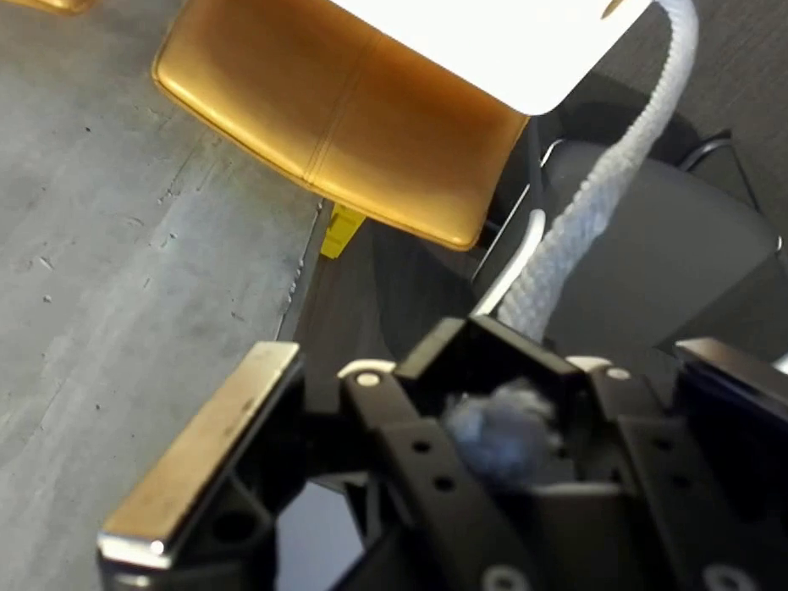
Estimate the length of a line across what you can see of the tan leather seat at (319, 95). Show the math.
Real size ≈ 35.8 cm
Edge pixels: (180, 13), (491, 197)
Size in pixels = √((491 − 180)² + (197 − 13)²) = 361 px
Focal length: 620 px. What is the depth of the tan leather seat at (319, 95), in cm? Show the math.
Distance from the camera = focal length × real size ÷ size in pixels = 620 × 35.8 ÷ 361 = 61.5 cm
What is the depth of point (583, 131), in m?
1.56
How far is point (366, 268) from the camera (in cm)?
169.3
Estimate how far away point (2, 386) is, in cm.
44.7
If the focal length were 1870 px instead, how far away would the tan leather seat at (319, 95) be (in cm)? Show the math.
Distance from the camera = focal length × real size ÷ size in pixels = 1870 × 35.8 ÷ 361 = 185.4 cm
